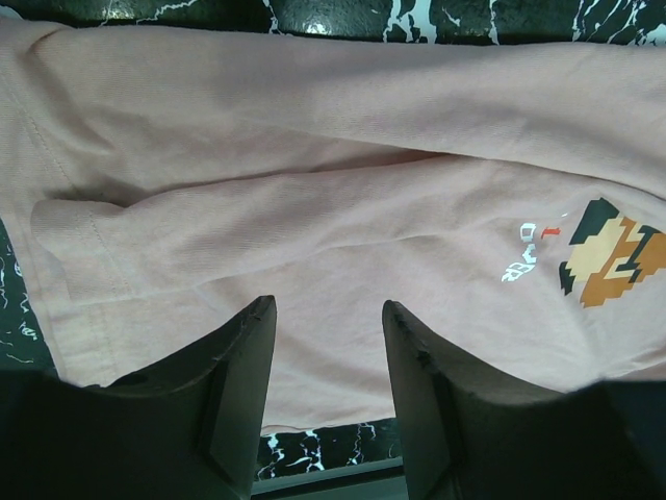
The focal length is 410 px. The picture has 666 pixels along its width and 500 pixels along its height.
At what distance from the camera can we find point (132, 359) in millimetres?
247

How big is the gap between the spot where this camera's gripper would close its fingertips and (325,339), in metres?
0.13

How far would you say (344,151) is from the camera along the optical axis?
0.19 metres

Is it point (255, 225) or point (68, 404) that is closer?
point (68, 404)

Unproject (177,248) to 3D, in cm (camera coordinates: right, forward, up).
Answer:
(-7.4, 18.9, 0.3)

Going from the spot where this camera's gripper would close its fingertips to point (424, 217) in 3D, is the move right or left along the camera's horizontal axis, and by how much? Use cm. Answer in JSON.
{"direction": "right", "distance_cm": 4.9}

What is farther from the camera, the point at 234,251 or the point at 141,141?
the point at 234,251

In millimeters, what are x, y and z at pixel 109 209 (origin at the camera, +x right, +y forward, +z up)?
(-93, 167, 18)

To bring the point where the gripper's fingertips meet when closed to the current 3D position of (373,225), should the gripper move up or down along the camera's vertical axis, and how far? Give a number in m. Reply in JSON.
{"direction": "up", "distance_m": 0.034}

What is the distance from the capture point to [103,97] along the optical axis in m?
0.15

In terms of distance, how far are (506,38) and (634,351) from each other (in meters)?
0.35

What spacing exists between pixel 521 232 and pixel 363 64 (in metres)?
0.15

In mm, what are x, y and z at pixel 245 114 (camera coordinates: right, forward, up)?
(-36, 161, 55)

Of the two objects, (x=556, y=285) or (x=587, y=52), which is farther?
(x=556, y=285)

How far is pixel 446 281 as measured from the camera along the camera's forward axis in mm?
264

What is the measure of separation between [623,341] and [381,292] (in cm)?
26.5

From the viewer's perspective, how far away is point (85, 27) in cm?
14.8

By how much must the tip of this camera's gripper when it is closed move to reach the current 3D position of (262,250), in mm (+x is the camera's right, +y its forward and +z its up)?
(-33, 48, 21)

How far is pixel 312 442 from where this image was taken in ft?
1.18

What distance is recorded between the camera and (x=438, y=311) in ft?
0.93

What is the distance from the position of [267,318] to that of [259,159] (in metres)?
0.08

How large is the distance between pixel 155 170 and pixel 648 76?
242 mm

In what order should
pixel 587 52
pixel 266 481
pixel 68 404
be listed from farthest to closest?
1. pixel 266 481
2. pixel 587 52
3. pixel 68 404

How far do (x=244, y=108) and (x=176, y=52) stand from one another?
0.03 meters

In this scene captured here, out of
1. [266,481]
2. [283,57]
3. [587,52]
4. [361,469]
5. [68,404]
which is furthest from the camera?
[361,469]

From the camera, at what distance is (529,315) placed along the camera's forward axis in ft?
1.01

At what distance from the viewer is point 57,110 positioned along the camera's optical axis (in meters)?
0.15
